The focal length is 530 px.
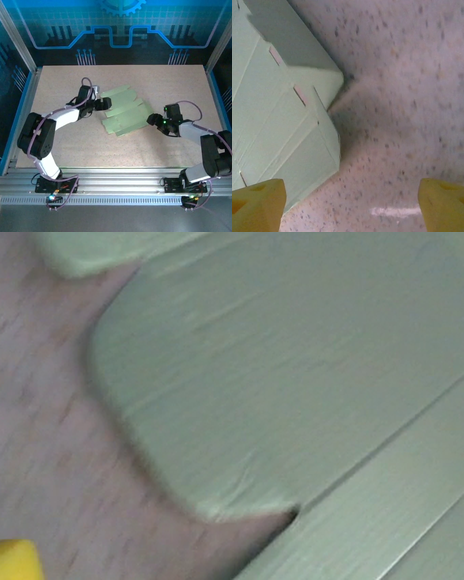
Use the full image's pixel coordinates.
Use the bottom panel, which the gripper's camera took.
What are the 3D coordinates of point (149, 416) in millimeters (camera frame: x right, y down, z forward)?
(-26, 3, 174)

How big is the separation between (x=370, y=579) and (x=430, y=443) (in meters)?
0.061

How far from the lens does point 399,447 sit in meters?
0.207

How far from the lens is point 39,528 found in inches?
6.14

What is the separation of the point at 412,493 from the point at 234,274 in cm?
10.9

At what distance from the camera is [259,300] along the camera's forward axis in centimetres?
19.7

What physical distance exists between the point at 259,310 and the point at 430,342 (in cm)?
8.2

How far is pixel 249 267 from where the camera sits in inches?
7.79

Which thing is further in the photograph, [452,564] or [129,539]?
[452,564]

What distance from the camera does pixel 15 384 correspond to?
16.1cm

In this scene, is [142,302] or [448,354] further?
[448,354]

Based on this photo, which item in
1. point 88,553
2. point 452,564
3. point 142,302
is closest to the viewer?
point 88,553

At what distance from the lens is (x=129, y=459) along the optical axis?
6.65 inches

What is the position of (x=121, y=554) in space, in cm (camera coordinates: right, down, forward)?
(-3.3, 4.4, 16.3)

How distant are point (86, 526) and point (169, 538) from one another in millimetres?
25

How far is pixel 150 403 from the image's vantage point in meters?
0.174

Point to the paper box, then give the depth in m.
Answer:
[295, 363], 0.197 m

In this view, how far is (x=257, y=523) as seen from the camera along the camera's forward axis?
180 millimetres
